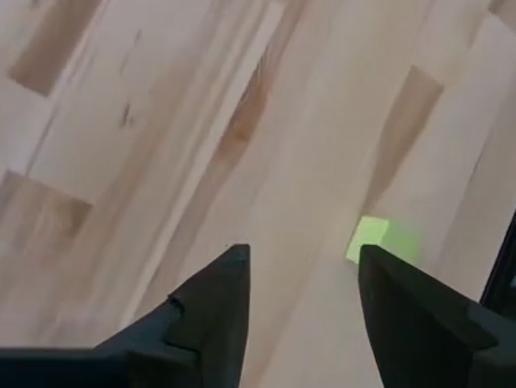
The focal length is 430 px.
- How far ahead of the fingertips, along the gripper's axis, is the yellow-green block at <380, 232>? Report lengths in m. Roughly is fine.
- Close to 0.14 m.
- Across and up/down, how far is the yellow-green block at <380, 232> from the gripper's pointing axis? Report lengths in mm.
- Move the gripper 55 mm right and 58 mm down.
